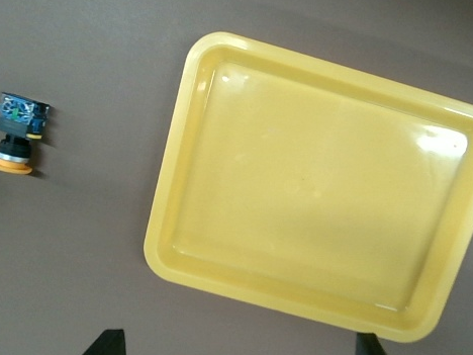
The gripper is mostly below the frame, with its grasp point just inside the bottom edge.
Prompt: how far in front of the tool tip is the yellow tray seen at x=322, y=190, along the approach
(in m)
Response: That'd be 0.275 m.

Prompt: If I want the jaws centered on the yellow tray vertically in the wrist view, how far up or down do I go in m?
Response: A correction of 0.036 m up.

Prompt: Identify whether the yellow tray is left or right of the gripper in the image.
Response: Right, as far as I can tell.

